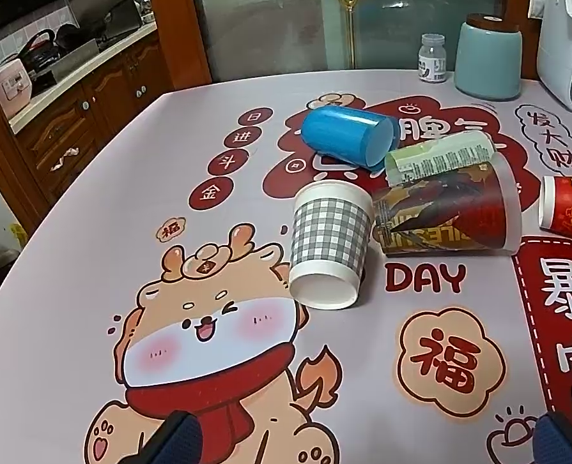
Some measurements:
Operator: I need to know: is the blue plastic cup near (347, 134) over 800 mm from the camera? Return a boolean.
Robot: false
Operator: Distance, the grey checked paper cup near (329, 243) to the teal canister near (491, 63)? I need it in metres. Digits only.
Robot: 0.458
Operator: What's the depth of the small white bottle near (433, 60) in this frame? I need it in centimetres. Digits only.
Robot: 60.4
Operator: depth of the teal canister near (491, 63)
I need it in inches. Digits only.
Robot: 20.4
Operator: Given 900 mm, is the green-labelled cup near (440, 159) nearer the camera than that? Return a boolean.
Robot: true
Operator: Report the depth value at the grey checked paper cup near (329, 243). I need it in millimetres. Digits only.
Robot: 287
